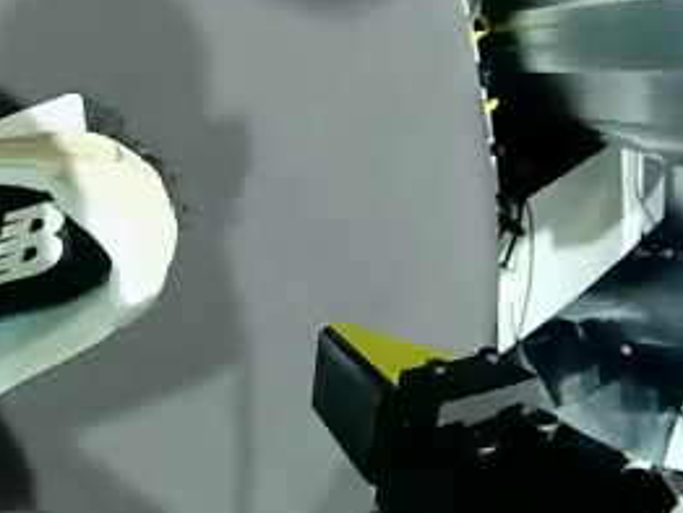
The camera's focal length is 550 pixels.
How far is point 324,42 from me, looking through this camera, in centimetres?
28.3 centimetres.
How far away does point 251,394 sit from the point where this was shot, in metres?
0.324 metres.
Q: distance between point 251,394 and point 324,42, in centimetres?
20.5 centimetres.
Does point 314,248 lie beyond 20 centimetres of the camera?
Yes.
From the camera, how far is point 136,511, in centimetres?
31.4 centimetres.
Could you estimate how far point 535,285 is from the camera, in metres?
0.783 metres.
